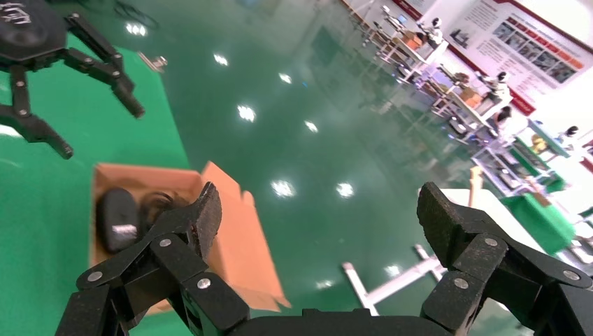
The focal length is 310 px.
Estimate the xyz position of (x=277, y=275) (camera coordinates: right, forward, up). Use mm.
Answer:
(-45, 638, -218)

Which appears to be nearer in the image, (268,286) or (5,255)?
(5,255)

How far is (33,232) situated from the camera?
441mm

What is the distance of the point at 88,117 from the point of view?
626 millimetres

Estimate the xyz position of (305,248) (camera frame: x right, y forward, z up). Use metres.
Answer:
(0.018, 0.737, -0.185)

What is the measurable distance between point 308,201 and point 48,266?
58.6 cm

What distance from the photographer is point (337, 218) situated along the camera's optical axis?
0.897m

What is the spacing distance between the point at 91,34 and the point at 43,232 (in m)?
0.297

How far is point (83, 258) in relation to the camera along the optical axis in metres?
0.455

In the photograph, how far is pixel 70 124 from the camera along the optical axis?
1.941ft

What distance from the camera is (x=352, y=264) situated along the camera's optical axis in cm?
79.7

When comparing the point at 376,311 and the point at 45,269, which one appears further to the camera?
the point at 376,311

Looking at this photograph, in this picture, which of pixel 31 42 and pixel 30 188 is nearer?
pixel 31 42

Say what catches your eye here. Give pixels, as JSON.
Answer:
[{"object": "box", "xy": [238, 238]}, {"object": "mouse", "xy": [118, 218]}]

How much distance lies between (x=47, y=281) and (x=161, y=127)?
1.340 feet

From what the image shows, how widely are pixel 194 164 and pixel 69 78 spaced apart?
1.067ft

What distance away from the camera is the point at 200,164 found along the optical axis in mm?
723

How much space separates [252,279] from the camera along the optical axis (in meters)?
0.592
